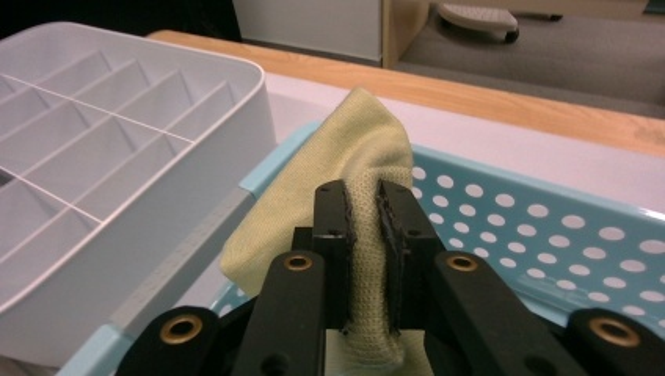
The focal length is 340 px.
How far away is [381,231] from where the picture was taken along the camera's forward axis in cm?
9.2

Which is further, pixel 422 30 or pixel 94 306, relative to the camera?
pixel 422 30

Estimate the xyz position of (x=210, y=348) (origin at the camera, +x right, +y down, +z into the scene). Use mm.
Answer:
(-19, 25, 53)

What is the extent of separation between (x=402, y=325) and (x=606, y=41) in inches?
79.00

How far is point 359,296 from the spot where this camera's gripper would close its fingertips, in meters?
0.034

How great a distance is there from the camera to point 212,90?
0.315 m

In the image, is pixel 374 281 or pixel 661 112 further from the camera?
pixel 661 112

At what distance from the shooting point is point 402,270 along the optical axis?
76 millimetres

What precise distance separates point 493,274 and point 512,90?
150.0 centimetres

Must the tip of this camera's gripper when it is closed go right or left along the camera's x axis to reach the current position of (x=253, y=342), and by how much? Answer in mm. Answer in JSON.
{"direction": "left", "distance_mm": 20}

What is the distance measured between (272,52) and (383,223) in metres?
0.454

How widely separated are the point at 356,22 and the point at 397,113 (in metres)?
1.215

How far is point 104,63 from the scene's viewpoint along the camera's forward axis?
14.69 inches

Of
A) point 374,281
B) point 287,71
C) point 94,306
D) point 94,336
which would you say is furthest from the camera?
point 287,71

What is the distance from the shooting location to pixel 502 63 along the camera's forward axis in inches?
57.93

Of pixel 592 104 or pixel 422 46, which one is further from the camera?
pixel 422 46

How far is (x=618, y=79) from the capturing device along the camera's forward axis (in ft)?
4.373

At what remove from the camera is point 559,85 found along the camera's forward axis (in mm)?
1337

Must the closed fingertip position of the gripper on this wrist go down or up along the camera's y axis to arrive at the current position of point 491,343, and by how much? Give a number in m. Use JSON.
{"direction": "down", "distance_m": 0.016}

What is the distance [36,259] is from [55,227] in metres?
0.021

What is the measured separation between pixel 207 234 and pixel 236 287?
0.039 m

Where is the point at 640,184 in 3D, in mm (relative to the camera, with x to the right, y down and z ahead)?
(234, -3, 256)

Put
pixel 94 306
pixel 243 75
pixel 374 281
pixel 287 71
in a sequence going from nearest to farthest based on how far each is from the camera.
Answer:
pixel 374 281 < pixel 94 306 < pixel 243 75 < pixel 287 71

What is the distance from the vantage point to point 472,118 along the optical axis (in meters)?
0.324

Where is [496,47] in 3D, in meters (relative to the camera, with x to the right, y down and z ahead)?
(0.763, -0.648, 1.567)

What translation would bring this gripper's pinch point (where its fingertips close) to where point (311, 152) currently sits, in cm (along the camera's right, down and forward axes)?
(-1.6, -2.0, 1.6)

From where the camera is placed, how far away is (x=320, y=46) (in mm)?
1557
